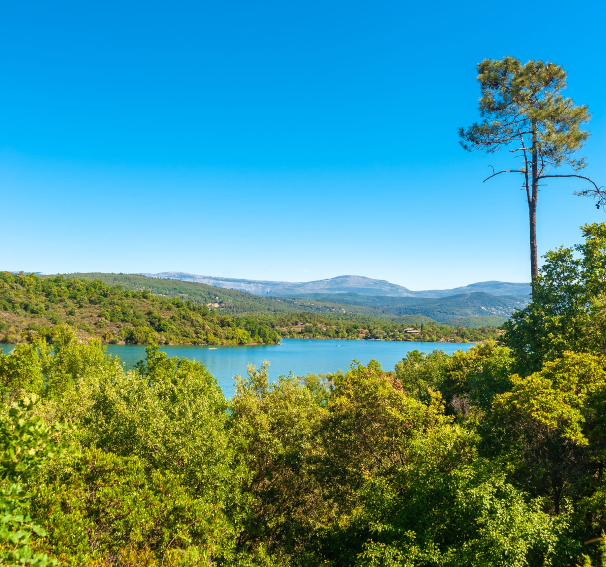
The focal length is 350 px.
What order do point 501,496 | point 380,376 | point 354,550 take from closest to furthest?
point 501,496 → point 354,550 → point 380,376

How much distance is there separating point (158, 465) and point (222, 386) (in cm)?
4427

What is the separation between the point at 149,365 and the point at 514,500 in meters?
37.4

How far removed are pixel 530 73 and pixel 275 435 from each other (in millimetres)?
21137

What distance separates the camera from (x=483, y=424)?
543 inches

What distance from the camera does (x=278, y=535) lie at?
16.2 meters

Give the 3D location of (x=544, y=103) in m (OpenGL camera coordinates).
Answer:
(11.40, 8.50, -16.45)

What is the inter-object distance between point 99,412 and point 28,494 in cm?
1382

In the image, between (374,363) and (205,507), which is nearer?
(205,507)

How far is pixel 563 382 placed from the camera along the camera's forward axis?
11266 mm

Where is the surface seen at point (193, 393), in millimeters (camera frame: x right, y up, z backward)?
(-7607, -7607, -24094)

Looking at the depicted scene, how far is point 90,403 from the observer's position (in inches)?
679

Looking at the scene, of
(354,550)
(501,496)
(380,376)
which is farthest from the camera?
(380,376)

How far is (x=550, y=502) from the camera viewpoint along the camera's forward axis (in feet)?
36.2

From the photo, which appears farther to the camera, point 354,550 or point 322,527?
point 322,527

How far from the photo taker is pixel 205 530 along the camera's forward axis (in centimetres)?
1028

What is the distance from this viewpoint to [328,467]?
15570 mm

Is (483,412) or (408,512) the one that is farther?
(483,412)

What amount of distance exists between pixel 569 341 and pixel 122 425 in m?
19.3

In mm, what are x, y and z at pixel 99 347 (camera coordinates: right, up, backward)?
(-25464, -7983, -43562)

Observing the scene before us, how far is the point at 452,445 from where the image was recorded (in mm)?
11805

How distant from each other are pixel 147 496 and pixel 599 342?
1710cm

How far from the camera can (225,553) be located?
11.3 meters
